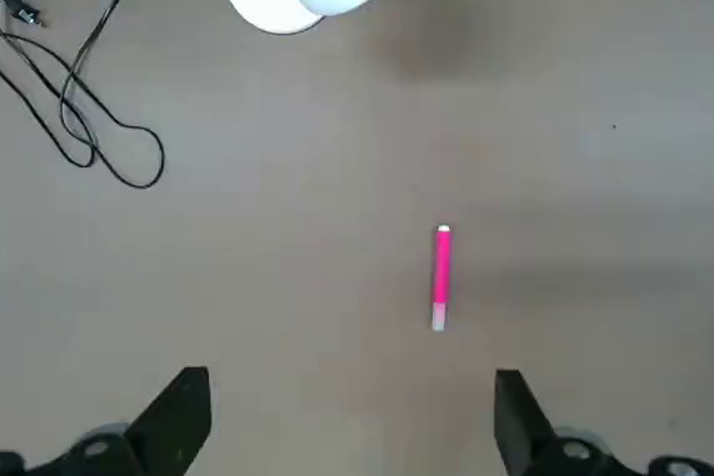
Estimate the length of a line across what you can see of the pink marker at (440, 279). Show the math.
True size ≈ 13.4 cm
Opposite edges: (439, 330), (443, 225)
Apparent size = √((443 - 439)² + (330 - 225)²) = 105 px
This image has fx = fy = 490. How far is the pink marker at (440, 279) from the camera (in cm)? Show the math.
Depth = focal length × true size / apparent size = 490 × 13.4 / 105 = 62.5 cm
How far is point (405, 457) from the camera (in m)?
0.641
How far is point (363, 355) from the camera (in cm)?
62.7
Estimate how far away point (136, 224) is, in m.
0.613
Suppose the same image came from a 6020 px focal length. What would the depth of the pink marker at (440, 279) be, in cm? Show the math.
Depth = focal length × true size / apparent size = 6020 × 13.4 / 105 = 768.3 cm
